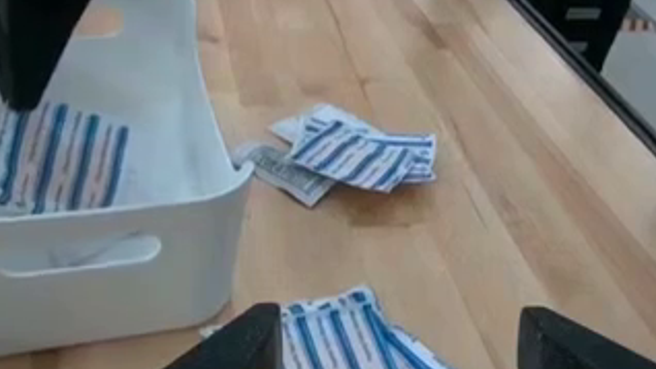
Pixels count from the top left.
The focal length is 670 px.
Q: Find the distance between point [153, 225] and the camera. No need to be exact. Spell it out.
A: Twenty-five centimetres.
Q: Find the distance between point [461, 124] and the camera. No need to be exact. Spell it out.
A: Forty-six centimetres.
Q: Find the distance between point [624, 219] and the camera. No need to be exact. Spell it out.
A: Forty centimetres.
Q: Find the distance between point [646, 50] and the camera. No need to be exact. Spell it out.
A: Two hundred sixty-one centimetres.
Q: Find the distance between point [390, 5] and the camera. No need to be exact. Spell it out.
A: Sixty-one centimetres.
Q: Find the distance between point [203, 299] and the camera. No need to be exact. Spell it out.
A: Twenty-nine centimetres.
